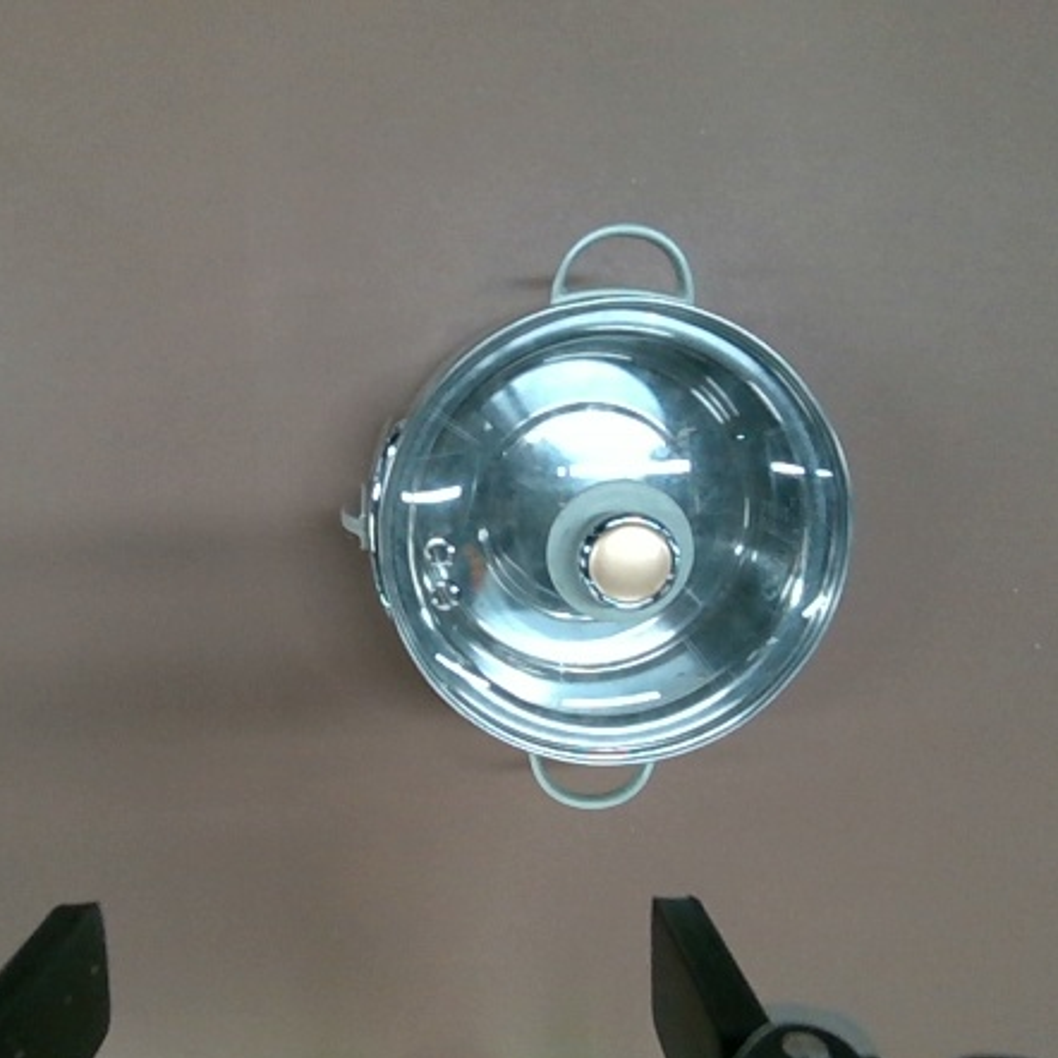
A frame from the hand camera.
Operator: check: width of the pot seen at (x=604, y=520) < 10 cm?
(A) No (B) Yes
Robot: (A)
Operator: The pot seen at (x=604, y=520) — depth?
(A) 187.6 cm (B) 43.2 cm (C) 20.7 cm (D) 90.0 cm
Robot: (B)
